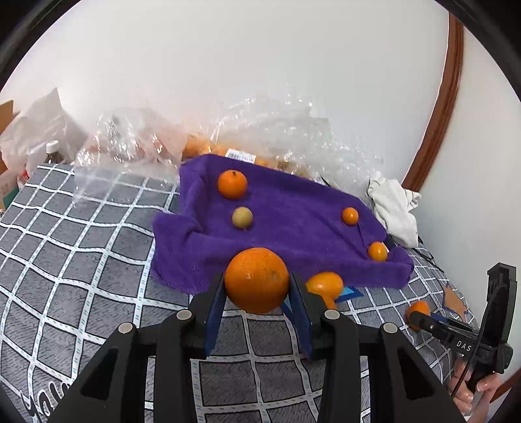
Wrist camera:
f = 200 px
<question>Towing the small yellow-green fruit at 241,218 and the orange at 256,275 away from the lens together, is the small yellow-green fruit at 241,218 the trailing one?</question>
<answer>No.</answer>
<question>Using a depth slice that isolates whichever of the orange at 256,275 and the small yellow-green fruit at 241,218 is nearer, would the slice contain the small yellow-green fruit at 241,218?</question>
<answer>No.</answer>
